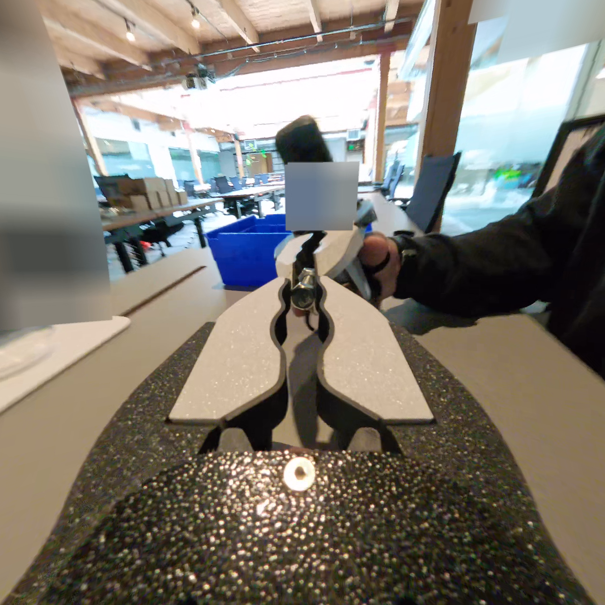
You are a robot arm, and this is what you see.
### is the nut at [308, 274] nearer to camera compared to the blue bin at [245, 258]
Return a boolean.
true

### quick q: the grey table at [491, 393] under 20 in from the cam? Return a boolean.
true

### Compute the norm of the vector from the grey table at [491, 393] to the nut at [308, 274]. Report lengths in inches. Digits only.
8

